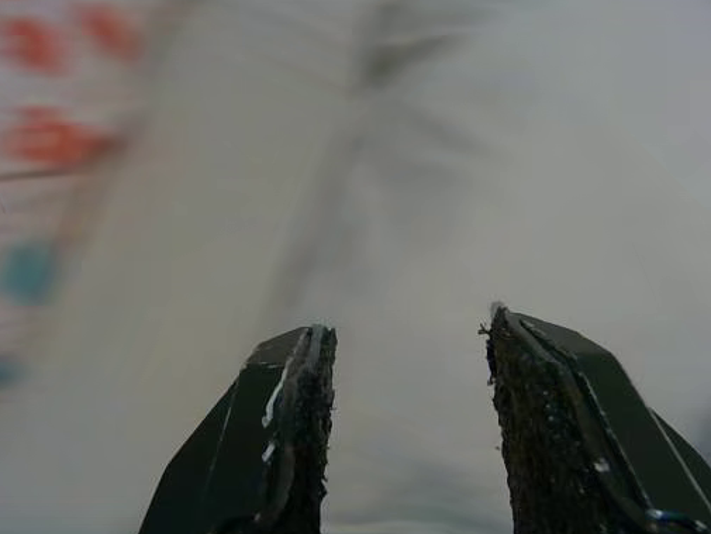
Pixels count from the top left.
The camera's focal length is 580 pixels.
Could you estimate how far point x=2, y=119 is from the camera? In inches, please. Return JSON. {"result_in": 18.5}
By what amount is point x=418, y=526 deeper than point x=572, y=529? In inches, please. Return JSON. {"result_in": 7.4}
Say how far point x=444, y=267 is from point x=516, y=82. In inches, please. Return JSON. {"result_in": 5.7}
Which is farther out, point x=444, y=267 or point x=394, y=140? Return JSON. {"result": "point x=394, y=140"}
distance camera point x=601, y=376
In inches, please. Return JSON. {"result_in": 3.0}
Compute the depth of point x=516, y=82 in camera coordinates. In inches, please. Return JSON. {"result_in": 14.5}
